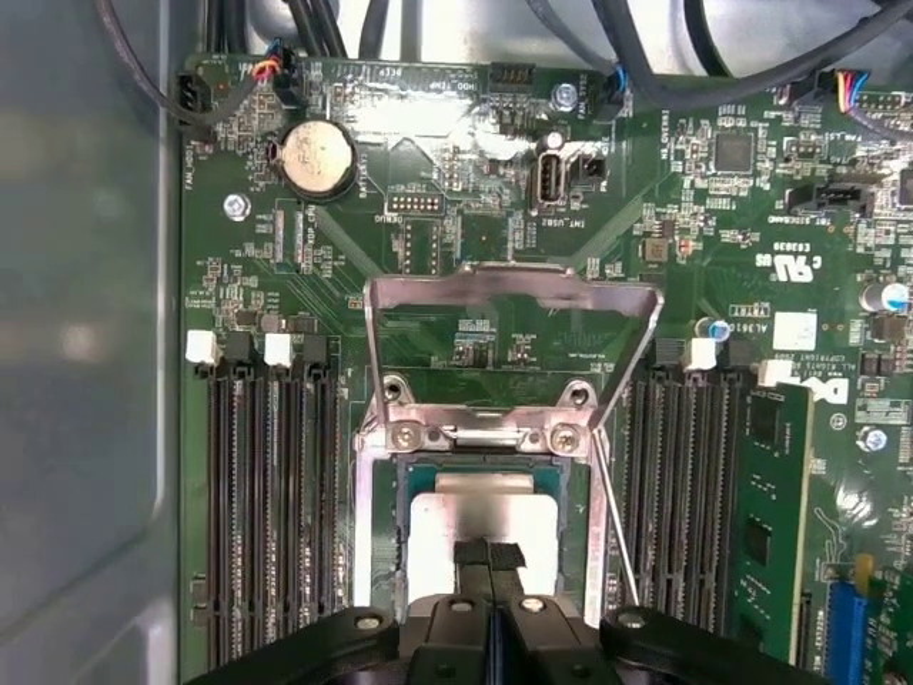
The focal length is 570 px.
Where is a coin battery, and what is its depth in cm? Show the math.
Location: (317, 159)
Endpoints: (287, 128), (348, 189)
Apparent size = sqrt((348 - 287)**2 + (189 - 128)**2) = 86 px
Real size ~ 2.4 cm
Depth = focal length * real size / apparent size = 570 * 2.4 / 86 = 15.9 cm
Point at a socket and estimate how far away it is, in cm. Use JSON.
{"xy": [374, 528], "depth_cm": 17.2}
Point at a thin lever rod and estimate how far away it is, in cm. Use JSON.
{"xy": [616, 528], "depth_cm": 17.5}
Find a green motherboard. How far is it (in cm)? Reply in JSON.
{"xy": [713, 213], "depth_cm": 17.2}
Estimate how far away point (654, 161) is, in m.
0.171
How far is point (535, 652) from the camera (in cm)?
9.2
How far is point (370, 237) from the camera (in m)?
0.169
